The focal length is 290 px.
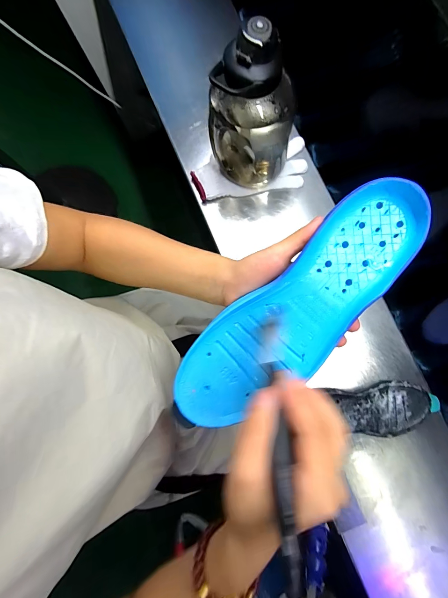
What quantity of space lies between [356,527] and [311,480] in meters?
0.413

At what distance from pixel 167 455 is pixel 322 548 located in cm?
23.2

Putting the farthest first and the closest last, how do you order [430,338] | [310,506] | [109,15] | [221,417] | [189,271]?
1. [109,15]
2. [430,338]
3. [189,271]
4. [221,417]
5. [310,506]

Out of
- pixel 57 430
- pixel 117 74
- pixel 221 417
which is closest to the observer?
pixel 57 430

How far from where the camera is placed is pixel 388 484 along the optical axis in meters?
0.430

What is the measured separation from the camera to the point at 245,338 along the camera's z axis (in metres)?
0.278

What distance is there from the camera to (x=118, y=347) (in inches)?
10.36

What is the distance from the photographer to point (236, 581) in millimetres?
189

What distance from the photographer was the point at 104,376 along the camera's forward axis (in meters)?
0.239

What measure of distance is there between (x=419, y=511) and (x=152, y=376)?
0.482 meters

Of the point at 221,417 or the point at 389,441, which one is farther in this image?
the point at 389,441

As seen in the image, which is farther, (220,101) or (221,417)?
(220,101)

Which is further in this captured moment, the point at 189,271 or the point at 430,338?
the point at 430,338

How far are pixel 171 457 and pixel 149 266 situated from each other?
0.221 metres

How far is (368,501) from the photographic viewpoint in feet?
1.414

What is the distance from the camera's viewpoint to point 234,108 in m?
0.442

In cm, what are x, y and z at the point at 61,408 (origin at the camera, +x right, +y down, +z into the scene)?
(-10.4, 7.3, 20.1)

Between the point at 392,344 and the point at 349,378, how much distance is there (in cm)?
9.7

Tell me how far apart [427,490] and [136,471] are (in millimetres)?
456

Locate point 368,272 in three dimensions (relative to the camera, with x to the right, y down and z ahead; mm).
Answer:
(135, -24, 256)

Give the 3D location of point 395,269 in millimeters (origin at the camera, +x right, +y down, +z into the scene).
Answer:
(154, -26, 244)

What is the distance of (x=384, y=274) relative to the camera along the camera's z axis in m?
0.249

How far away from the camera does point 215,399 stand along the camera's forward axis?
10.74 inches
